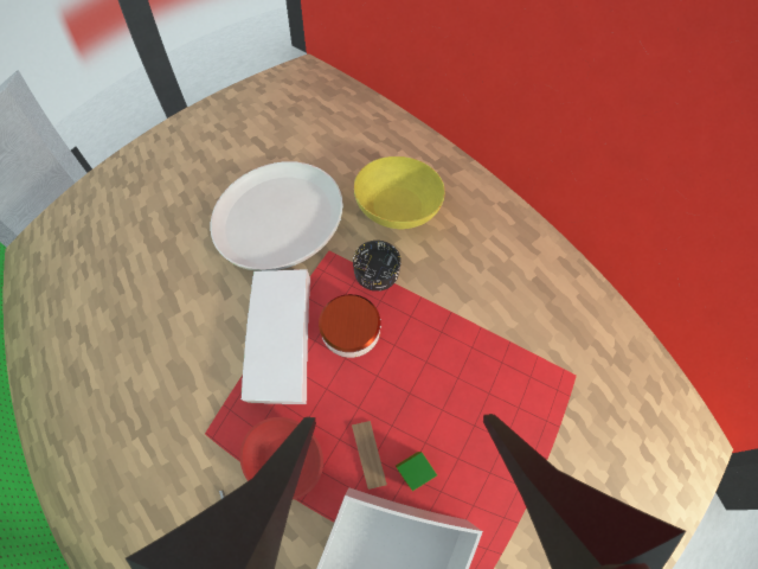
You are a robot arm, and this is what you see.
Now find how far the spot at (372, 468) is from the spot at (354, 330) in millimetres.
187 mm.
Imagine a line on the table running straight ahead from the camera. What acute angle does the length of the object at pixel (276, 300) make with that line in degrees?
5°.
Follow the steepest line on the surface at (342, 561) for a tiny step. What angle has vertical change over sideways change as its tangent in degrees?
0°.
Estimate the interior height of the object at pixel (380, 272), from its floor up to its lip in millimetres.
25 mm.
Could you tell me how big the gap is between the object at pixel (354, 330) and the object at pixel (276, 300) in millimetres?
20 mm.
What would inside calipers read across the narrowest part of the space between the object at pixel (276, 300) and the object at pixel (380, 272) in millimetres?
69 mm.
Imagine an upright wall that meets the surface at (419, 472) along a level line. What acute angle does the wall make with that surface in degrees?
90°.
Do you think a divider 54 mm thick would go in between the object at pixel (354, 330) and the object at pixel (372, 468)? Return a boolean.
True
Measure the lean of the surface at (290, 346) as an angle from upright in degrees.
90°.
